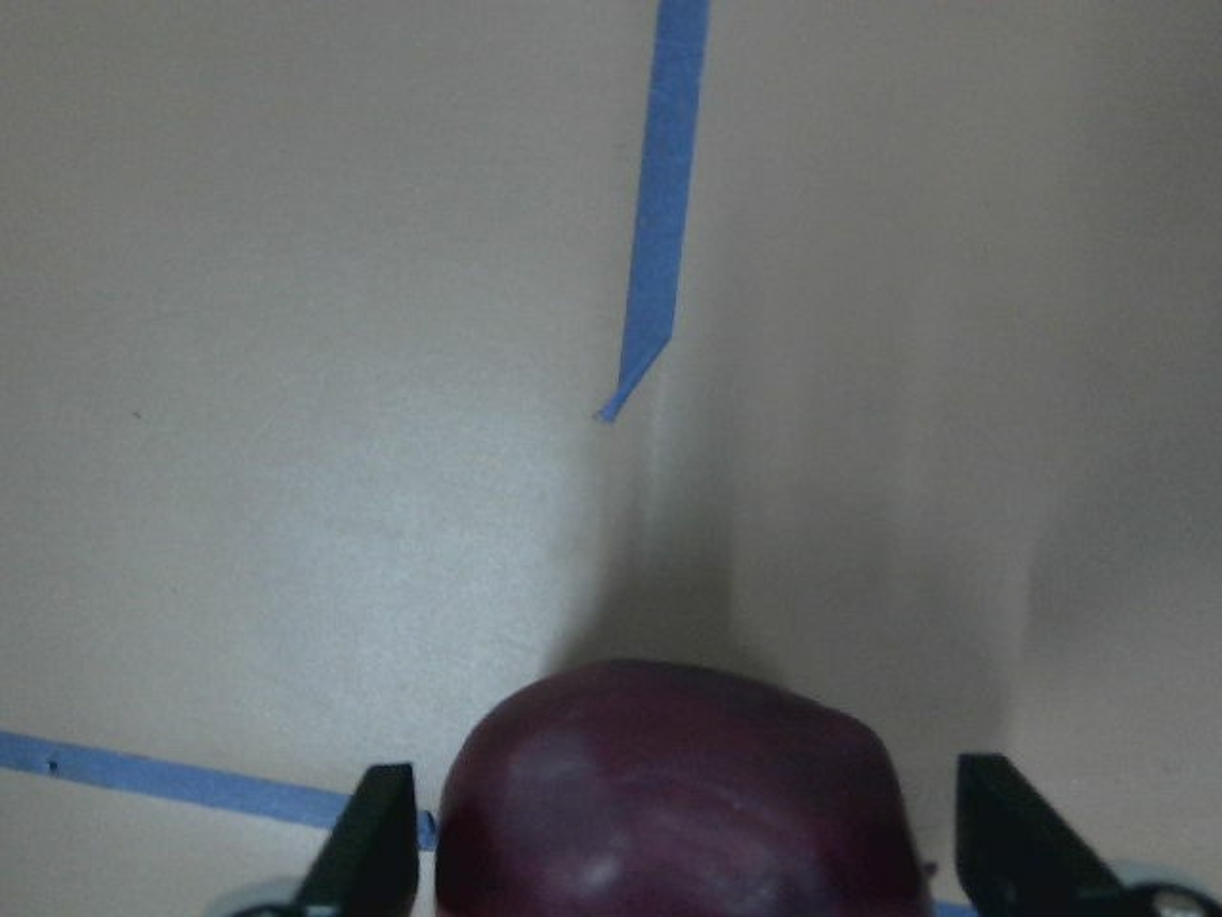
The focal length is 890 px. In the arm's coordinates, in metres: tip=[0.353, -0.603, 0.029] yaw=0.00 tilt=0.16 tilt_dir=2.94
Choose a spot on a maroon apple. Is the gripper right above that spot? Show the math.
Maroon apple: at (625, 788)
Where the gripper would land: (680, 778)
Error right in the image ≈ -0.007 m
Error up in the image ≈ 0.008 m
Image right, in the arm's axes = (cos(yaw), sin(yaw)) = (cos(0.00), sin(0.00)) = (1.000, 0.000)
Image up, in the arm's axes = (-sin(yaw), cos(yaw)) = (0.000, 1.000)
Move = error right * image right + error up * image up = -0.007 * (1.000, 0.000) + 0.008 * (0.000, 1.000) = (-0.007, 0.008) m
New position = tip + move = (0.353, -0.603) + (-0.007, 0.008) = (0.346, -0.595) m
Distance to move = sqrt((-0.007)^2 + 0.008^2) = 0.011 m
Lined up (within 0.02 m)? 0.011 < 0.02, so yes
